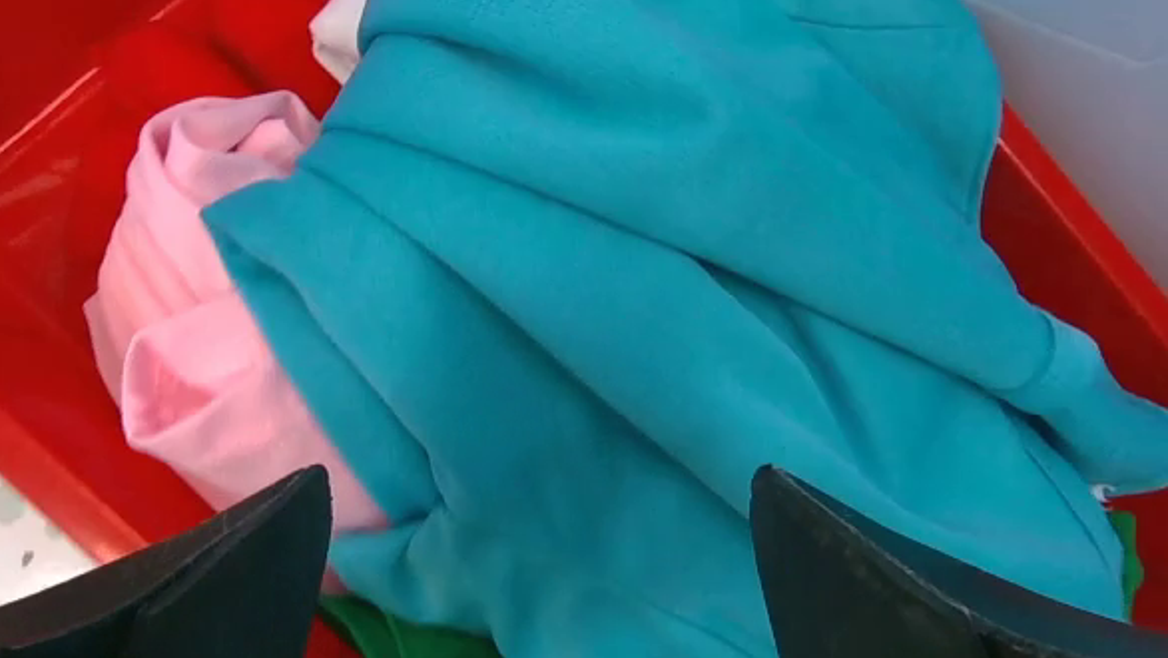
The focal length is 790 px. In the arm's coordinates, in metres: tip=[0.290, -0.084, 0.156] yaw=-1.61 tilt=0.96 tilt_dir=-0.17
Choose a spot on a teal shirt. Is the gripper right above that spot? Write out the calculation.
Teal shirt: at (690, 304)
Going straight down, the gripper lands at: (514, 483)
Gap right in the picture ≈ 0.036 m
Gap up in the picture ≈ 0.039 m
Picture right, in the arm's axes = (cos(yaw), sin(yaw)) = (cos(-1.61), sin(-1.61)) = (-0.039, -0.999)
Picture up, in the arm's axes = (-sin(yaw), cos(yaw)) = (0.999, -0.039)
Move = gap right × picture right + gap up × picture up = 0.036 × (-0.039, -0.999) + 0.039 × (0.999, -0.039) = (0.038, -0.037) m
New position = tip + move = (0.290, -0.084) + (0.038, -0.037) = (0.328, -0.121) m
Distance to move = √(0.038² + (-0.037)²) = 0.053 m
Lined up (within 0.02 m)? 0.053 ≥ 0.02, so no
